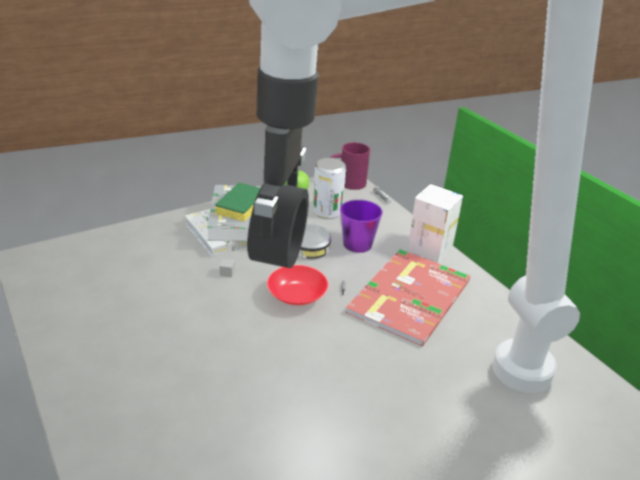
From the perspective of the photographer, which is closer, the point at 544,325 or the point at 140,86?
the point at 544,325

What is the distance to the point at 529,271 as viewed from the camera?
92.5cm

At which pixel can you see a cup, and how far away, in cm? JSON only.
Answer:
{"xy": [359, 231], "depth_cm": 127.5}

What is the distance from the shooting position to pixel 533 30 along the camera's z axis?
4.407 m

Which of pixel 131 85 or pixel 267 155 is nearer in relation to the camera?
pixel 267 155

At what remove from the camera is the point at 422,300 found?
1177 millimetres

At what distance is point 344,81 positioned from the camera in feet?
13.265

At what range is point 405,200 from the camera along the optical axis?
3266 mm

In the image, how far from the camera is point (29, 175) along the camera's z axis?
3.273 meters

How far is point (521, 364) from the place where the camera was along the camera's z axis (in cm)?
101.3

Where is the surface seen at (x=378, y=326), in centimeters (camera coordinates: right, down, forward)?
(10.4, 15.3, 113.0)

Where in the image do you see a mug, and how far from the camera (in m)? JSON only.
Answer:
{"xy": [355, 164], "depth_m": 1.494}

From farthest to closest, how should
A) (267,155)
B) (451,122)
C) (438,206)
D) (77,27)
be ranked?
(451,122) → (77,27) → (438,206) → (267,155)

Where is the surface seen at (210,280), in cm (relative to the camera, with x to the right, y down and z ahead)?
(-20.9, 7.7, 121.5)

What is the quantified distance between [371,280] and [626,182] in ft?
9.431

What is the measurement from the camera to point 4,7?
3090 millimetres

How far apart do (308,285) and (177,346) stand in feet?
0.908

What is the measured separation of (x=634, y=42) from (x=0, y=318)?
15.421 feet

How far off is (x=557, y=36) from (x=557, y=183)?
0.622ft
